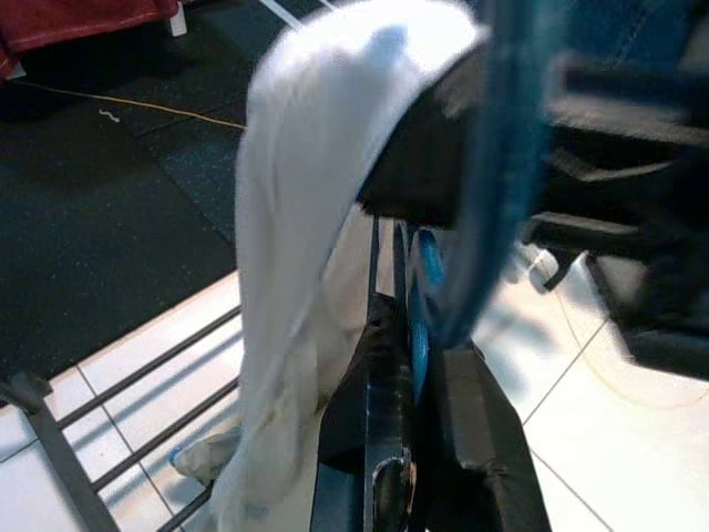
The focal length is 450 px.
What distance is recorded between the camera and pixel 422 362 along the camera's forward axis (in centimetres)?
7.3

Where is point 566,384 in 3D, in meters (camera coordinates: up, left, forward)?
(-0.270, -0.466, 1.006)

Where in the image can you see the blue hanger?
(420, 290)

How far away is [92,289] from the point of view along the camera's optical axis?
89.1cm

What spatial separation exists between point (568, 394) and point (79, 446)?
96.4cm

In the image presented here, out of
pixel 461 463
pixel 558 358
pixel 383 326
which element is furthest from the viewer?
pixel 558 358

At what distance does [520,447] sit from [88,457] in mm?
882

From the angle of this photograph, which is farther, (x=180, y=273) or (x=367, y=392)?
(x=180, y=273)

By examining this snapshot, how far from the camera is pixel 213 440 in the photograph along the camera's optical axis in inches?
26.04

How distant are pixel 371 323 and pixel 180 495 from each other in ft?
2.661

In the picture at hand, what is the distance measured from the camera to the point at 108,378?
81.6 centimetres

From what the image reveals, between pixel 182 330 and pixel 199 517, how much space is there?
33.4cm

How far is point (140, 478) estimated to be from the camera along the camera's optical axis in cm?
74.6

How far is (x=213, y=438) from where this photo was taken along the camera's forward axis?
2.187ft

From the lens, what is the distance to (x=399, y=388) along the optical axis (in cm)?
6.9

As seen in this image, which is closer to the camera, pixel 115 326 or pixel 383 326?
pixel 383 326

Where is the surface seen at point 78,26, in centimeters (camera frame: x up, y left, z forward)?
(51.2, 60.5, 97.0)

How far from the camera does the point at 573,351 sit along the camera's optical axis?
106.6 cm
